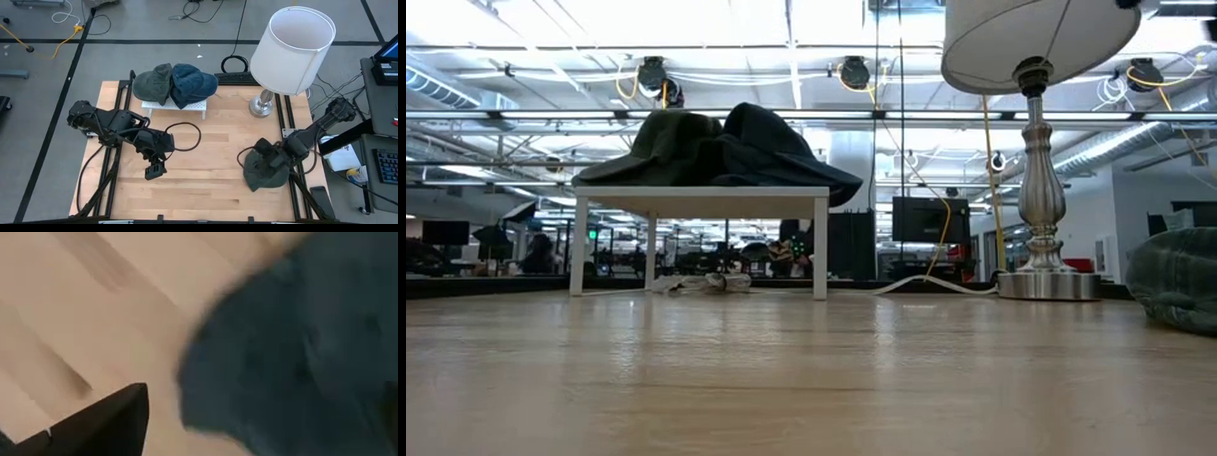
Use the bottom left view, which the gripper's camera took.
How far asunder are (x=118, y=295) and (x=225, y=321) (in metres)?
0.084

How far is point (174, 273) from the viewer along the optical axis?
0.274m

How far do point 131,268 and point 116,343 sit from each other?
5.8cm

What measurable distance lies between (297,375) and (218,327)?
63mm

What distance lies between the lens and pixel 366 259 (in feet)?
0.699

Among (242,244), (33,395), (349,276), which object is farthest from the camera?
(33,395)

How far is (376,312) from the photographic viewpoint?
21.4cm

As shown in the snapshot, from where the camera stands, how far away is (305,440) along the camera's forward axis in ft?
0.794

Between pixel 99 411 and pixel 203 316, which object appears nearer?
pixel 99 411

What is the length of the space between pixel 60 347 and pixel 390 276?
242 mm

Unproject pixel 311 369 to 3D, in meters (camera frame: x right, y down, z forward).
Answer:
(0.071, 0.016, 0.238)

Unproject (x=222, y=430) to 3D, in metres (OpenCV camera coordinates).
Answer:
(0.018, 0.063, 0.284)

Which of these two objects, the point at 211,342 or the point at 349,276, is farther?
the point at 211,342

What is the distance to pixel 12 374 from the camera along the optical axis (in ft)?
1.069

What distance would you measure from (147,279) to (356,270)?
144 mm

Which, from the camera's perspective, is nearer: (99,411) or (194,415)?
(99,411)

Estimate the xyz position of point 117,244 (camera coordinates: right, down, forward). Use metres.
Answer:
(-0.058, -0.072, 0.279)

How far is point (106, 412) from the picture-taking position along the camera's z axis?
84mm

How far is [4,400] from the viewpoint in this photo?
1.097ft

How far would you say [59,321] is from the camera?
0.999 feet

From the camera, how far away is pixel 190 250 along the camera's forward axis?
267mm

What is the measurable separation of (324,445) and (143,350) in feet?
0.476

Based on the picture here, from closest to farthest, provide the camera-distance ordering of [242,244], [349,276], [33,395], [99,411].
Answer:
[99,411] → [349,276] → [242,244] → [33,395]
